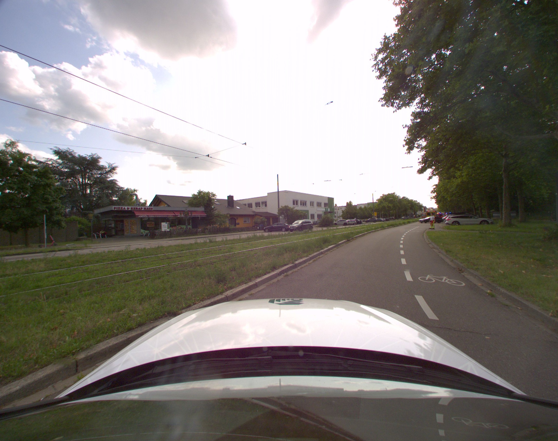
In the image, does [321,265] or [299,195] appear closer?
[321,265]

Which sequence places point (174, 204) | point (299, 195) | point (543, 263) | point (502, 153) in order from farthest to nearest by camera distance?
point (299, 195) > point (174, 204) > point (502, 153) > point (543, 263)

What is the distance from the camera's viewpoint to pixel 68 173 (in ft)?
138

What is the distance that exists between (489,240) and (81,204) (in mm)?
64220

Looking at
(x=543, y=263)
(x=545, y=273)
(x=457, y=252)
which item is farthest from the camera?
(x=457, y=252)

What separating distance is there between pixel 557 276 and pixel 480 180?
2588 cm

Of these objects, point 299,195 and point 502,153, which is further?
point 299,195

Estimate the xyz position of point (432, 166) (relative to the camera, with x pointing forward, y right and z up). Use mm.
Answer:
(17303, 12415, 4351)

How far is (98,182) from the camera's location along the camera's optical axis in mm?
44765

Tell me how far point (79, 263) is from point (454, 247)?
15.7 meters

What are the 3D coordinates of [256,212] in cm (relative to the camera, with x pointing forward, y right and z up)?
(4984, -625, 165)

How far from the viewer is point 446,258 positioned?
747 cm

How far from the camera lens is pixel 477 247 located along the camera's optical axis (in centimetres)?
862

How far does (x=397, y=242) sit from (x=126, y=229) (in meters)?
31.8

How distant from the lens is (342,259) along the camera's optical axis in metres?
7.51

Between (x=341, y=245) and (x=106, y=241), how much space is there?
2562cm

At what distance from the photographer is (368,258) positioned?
7596 millimetres

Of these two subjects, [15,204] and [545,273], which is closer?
[545,273]

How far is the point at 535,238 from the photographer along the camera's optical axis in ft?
29.7

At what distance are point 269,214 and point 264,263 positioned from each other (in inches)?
1646

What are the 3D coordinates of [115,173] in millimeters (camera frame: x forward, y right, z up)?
(49205, -39441, 10717)

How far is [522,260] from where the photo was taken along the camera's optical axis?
608 cm

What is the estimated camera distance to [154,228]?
1164 inches
